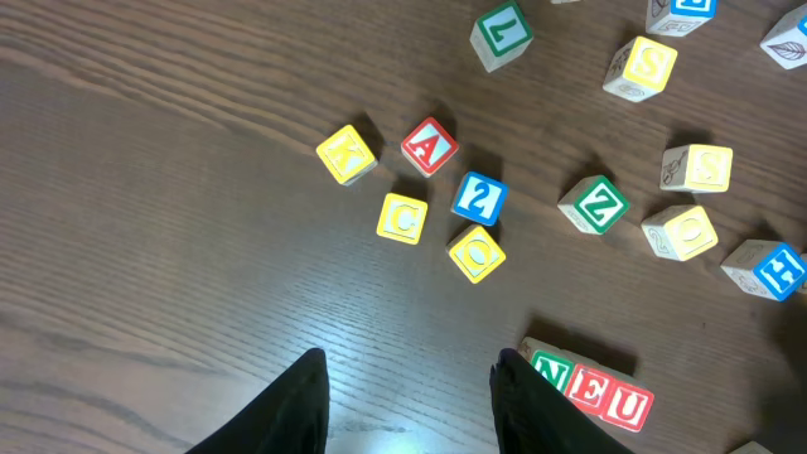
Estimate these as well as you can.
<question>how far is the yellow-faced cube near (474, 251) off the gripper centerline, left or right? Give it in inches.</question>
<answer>1.9 in to the right or so.</answer>
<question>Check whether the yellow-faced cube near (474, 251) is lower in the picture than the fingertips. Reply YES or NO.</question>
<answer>NO.</answer>
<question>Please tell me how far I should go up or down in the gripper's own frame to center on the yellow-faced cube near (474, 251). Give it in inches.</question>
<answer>Go 2.6 in down.</answer>
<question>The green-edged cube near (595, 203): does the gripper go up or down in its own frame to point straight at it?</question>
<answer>Shift down.</answer>
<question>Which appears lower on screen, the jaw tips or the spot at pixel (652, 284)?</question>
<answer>The jaw tips are lower in the picture.</answer>
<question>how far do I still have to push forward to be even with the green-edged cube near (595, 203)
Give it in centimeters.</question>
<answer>Around 18.6 cm forward.</answer>
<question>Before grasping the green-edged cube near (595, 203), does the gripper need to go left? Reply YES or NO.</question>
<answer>NO.</answer>
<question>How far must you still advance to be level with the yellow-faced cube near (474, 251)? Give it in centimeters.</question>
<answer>Estimated 17.4 cm.</answer>
